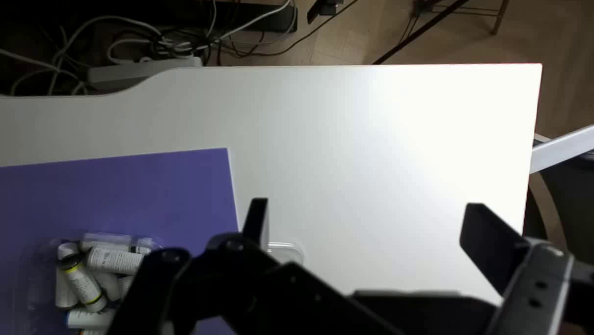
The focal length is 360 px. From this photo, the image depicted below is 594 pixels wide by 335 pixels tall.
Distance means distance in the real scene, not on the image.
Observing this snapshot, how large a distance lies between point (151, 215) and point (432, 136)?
0.373m

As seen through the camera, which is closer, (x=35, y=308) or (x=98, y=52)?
(x=35, y=308)

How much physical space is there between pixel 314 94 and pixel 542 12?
144.1cm

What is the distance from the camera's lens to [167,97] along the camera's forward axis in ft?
1.378

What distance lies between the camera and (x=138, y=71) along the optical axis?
3.504 feet

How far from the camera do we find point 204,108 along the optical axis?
1.404 ft

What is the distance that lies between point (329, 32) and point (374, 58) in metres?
0.188

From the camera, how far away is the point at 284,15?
1.197 meters

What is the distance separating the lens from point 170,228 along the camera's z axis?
0.451 metres

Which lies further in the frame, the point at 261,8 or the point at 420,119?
the point at 261,8

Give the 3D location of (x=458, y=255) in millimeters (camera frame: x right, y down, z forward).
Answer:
(234, 127, 518)

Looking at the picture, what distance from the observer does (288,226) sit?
0.473m

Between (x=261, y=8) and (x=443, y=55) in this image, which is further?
(x=443, y=55)

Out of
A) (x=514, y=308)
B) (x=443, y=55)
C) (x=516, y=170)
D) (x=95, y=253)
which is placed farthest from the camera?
(x=443, y=55)

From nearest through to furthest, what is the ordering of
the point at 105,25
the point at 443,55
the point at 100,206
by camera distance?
1. the point at 100,206
2. the point at 105,25
3. the point at 443,55

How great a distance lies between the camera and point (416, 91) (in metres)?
0.460

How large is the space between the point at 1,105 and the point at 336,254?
1.414ft

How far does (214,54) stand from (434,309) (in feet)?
4.068

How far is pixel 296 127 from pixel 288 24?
2.853 feet

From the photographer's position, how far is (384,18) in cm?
129.5

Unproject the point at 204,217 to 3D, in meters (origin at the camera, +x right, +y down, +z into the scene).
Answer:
(-0.117, 0.063, 0.454)

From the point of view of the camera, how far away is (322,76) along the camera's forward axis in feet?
1.444

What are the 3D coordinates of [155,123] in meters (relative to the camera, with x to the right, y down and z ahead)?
(-0.165, -0.052, 0.424)
